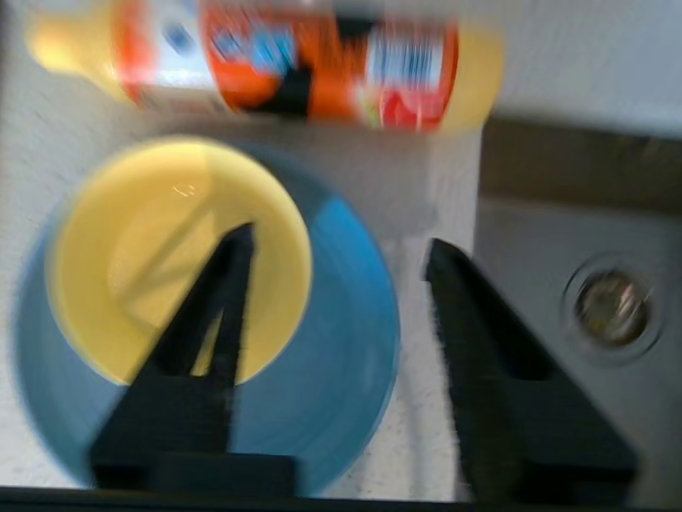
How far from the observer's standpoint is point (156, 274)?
0.784ft

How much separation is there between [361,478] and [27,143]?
26.3cm

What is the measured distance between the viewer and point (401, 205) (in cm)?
27.3

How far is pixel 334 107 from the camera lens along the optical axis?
0.759 ft

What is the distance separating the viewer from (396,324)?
256 millimetres

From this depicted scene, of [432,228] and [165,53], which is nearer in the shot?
[165,53]

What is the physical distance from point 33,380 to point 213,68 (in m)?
0.173

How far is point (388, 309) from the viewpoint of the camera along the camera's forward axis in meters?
0.258

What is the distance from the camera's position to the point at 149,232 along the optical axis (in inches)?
9.41

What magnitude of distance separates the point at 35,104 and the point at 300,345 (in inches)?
7.73

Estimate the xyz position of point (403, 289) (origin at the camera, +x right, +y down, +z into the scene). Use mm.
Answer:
(35, 19, 272)

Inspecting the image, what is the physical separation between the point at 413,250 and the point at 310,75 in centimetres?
11.3

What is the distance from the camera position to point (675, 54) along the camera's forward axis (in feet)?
1.010

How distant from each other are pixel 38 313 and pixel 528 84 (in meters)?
0.302

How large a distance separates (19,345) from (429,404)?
220 millimetres

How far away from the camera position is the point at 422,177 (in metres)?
0.276

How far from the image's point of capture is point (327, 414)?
0.254 metres

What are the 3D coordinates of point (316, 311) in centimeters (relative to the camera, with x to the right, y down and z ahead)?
(-1.4, 3.1, 25.8)

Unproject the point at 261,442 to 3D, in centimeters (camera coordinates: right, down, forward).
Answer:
(-4.4, 10.2, 25.1)

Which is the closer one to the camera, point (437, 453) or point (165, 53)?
point (165, 53)
